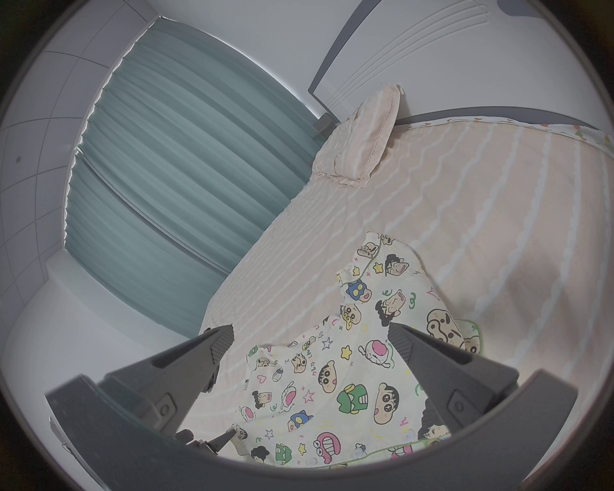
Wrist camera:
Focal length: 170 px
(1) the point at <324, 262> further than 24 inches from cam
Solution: No.
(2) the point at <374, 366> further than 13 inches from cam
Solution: No.
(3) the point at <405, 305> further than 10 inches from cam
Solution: No.
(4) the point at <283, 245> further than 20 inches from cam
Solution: Yes.
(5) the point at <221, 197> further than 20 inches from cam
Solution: Yes.
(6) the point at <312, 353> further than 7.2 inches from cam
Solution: Yes.
